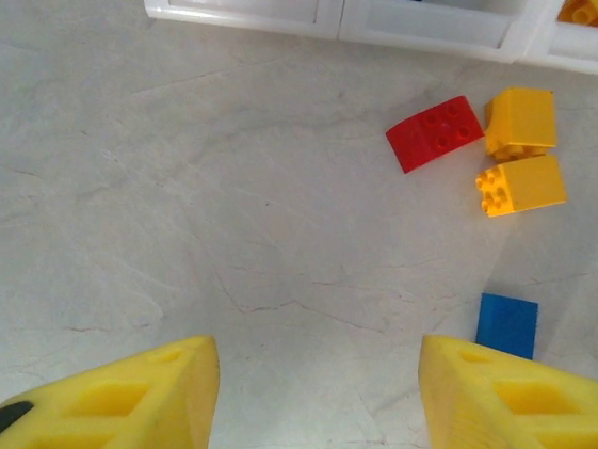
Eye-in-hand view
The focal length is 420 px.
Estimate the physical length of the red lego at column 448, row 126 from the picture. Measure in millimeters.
Roughly 58 millimetres.
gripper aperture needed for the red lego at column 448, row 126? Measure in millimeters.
Just about 31 millimetres.
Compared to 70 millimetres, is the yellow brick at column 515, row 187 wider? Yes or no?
no
